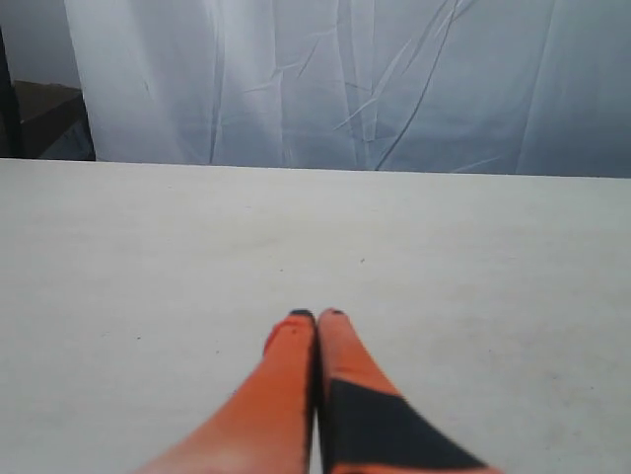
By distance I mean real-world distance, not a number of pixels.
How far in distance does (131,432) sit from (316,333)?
0.875ft

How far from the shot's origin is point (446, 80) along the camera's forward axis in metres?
0.767

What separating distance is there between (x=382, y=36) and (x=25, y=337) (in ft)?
1.993

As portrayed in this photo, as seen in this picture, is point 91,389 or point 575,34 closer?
point 91,389

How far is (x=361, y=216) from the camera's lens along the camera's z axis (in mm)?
576

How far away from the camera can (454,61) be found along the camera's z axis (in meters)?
0.754

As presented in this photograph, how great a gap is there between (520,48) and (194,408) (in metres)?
0.685

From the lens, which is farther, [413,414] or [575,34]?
[575,34]

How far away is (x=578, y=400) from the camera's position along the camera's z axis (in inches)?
13.74

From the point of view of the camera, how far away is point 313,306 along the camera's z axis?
1.403 ft

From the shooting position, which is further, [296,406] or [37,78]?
[37,78]

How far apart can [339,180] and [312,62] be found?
0.699ft

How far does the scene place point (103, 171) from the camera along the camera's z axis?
2.160 ft

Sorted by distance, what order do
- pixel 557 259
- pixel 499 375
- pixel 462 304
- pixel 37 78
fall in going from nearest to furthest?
1. pixel 499 375
2. pixel 462 304
3. pixel 557 259
4. pixel 37 78

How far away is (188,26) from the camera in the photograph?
725mm

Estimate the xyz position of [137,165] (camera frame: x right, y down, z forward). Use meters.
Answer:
(-0.245, -0.069, 0.679)

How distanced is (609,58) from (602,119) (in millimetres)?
96

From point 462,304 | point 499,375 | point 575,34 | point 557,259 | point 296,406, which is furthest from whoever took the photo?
point 575,34

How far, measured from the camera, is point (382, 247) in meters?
0.518

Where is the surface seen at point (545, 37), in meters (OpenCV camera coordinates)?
(0.347, -0.265, 0.733)

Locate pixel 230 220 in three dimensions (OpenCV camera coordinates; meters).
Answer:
(-0.095, 0.007, 0.554)

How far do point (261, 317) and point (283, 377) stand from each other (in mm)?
336

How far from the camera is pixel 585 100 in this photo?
30.47 inches
